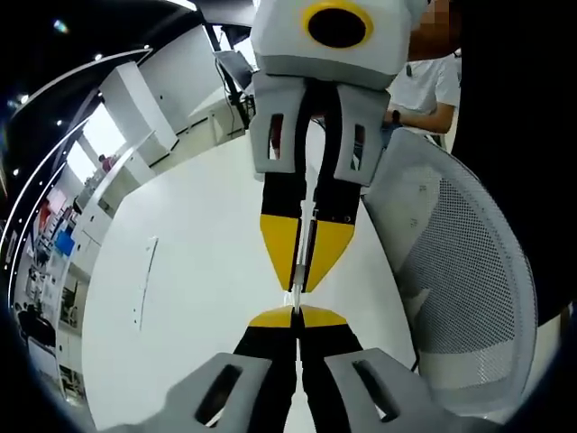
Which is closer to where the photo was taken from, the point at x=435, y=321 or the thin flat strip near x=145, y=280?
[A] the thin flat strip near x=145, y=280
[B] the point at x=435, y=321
B
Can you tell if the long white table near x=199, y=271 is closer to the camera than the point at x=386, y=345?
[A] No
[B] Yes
A
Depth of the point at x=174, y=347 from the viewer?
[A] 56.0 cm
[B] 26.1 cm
B
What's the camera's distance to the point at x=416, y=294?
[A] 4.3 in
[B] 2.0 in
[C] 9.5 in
C
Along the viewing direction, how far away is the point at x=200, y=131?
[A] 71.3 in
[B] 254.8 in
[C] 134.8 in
C
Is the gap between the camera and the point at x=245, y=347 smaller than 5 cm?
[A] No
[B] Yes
A
